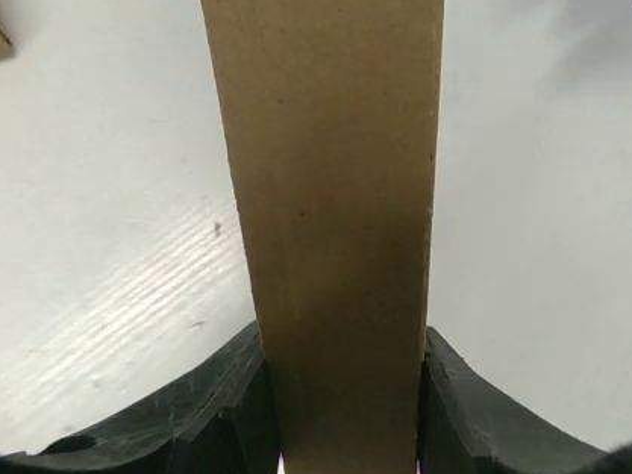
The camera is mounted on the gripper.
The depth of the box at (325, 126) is 8.6 centimeters.
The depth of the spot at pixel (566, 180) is 39.5 centimeters.
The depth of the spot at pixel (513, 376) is 37.8 centimeters.
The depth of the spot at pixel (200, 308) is 35.6 centimeters.
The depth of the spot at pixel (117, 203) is 35.4 centimeters.
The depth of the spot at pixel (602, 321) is 39.1 centimeters.
